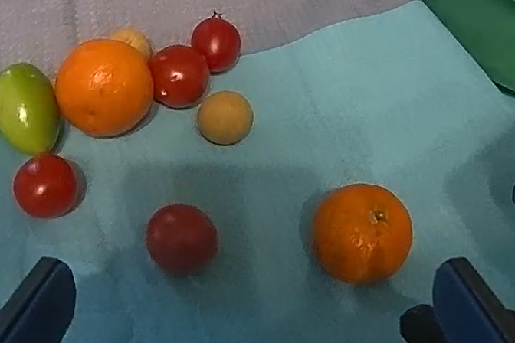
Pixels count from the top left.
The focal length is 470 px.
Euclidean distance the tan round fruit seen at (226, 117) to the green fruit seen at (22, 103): 9.3 cm
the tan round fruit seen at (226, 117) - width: 2.7 cm
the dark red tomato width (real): 2.8 cm
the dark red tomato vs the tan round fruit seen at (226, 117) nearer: the dark red tomato
